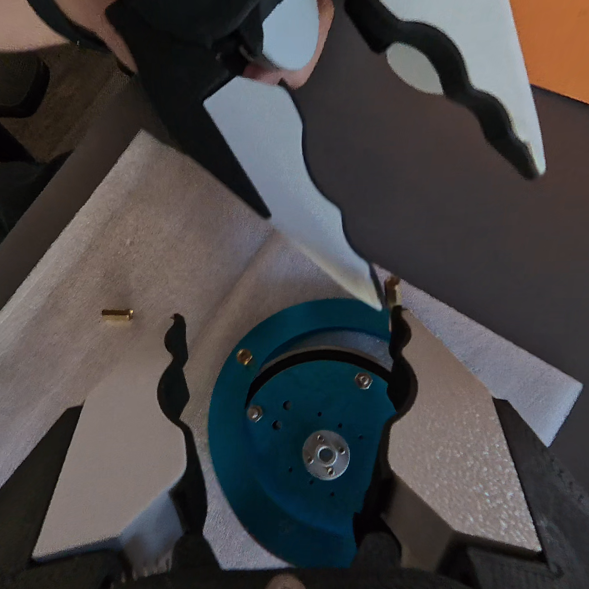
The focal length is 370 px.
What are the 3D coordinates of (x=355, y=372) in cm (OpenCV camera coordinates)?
(2.7, 3.6, 15.8)

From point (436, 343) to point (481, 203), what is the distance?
13.0cm

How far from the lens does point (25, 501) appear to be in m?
0.062

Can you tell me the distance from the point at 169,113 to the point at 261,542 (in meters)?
0.155

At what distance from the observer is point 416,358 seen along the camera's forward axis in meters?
0.103

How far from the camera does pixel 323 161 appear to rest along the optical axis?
0.224 m

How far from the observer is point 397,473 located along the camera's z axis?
0.067 m

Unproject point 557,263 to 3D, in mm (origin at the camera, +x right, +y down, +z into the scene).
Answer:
(136, -13, 194)

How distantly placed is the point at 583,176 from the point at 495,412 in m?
0.187

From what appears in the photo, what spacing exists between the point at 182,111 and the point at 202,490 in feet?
0.369

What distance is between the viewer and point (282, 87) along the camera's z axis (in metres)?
0.126

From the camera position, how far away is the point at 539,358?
17.9 cm

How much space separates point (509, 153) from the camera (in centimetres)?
14.8

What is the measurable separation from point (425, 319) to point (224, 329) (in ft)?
0.346

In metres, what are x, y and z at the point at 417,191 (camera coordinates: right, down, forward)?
(0.069, -0.054, 0.213)

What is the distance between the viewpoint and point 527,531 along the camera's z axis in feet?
0.187

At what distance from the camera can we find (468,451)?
7.2 centimetres
